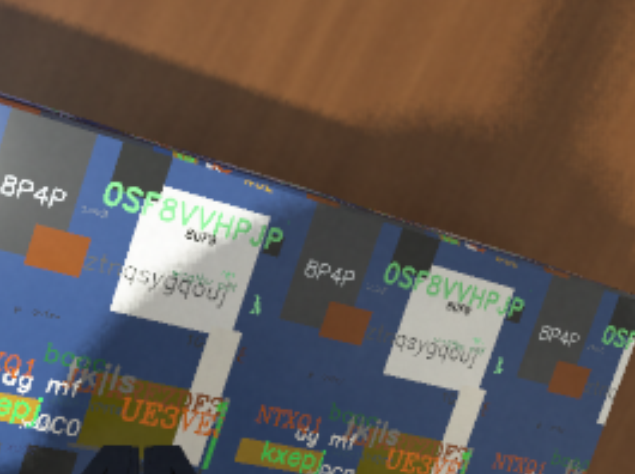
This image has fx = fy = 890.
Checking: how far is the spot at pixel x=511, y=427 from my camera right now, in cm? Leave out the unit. 19.1
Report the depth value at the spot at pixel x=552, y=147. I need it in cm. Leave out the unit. 23.0
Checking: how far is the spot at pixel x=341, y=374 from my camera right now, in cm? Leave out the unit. 17.0
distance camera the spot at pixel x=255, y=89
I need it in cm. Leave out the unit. 19.0
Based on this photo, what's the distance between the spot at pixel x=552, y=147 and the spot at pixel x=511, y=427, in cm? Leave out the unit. 7.5
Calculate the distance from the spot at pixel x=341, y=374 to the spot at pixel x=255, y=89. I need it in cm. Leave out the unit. 6.4
